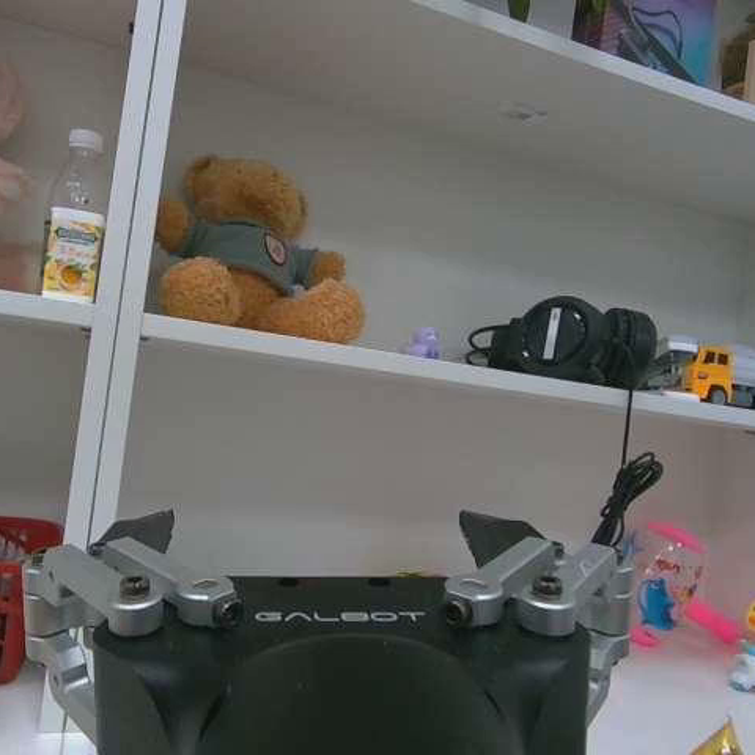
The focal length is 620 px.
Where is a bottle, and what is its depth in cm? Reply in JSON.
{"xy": [84, 227], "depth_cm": 51.5}
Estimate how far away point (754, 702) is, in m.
0.735
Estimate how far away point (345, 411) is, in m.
0.806
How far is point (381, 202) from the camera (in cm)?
81.4
